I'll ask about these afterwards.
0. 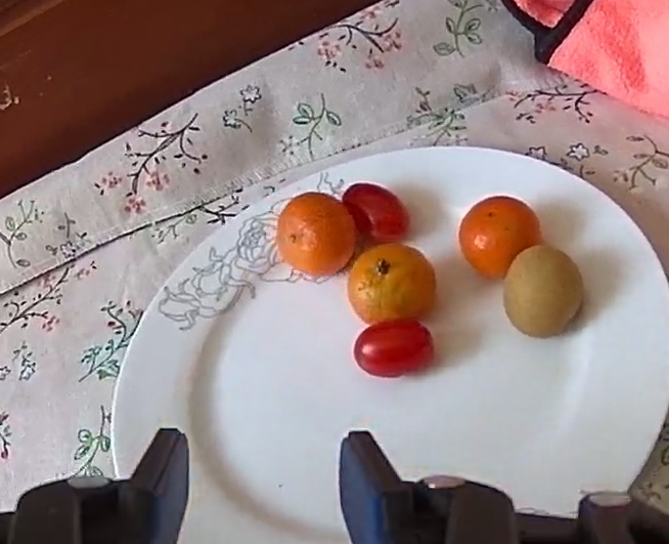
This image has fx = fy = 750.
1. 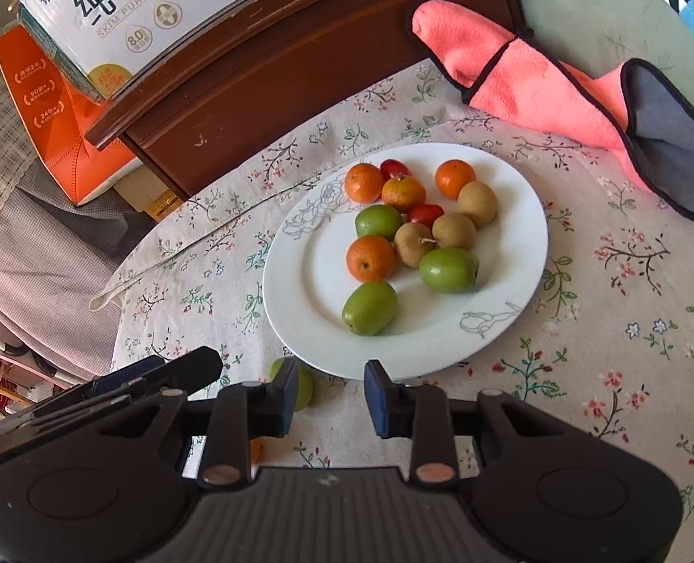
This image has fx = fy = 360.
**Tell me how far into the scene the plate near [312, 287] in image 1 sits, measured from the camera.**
About 25.8 cm from the camera.

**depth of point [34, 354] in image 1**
Estimated at 55.4 cm.

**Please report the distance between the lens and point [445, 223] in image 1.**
Somewhere near 21.1 cm.

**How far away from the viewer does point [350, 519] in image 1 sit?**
4.6 cm from the camera.

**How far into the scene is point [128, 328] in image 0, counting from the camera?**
33.0 cm or so.

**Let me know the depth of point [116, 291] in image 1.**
The depth is 39.7 cm.

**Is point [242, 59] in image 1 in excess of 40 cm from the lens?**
no

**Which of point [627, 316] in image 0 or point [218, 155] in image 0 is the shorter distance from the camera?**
Point [627, 316] in image 0 is closer to the camera.

